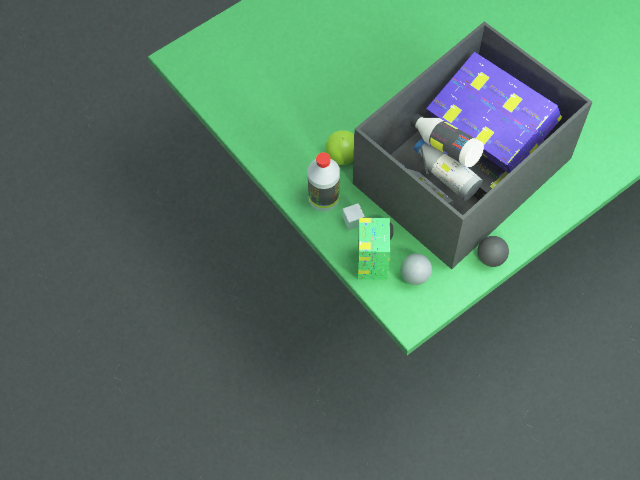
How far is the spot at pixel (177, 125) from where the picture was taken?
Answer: Estimated at 10.4 feet.
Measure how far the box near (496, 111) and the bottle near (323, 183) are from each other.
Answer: The distance is about 1.3 feet.
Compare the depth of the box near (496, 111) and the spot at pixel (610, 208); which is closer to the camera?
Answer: The box near (496, 111) is nearer the lens.
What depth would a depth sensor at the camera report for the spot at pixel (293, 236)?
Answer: 9.8 feet or so.
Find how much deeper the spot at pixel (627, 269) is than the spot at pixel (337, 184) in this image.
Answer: It's 2.3 feet deeper.
